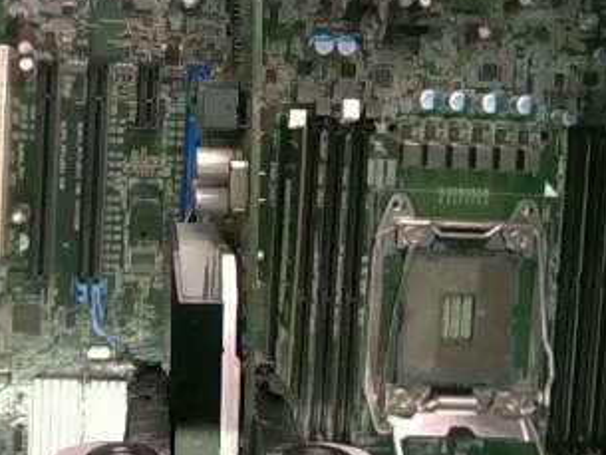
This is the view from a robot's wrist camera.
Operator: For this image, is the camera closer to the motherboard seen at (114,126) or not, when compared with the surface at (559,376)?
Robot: Yes.
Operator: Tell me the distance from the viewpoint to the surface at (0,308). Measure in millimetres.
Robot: Depth: 313 mm.
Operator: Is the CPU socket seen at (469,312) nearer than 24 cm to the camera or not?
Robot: No.
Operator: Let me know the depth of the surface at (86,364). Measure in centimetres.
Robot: It's roughly 32.3 cm from the lens.
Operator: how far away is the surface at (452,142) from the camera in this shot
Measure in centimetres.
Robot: 34.4 cm or so.
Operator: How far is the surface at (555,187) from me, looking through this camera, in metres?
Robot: That's 0.357 m.
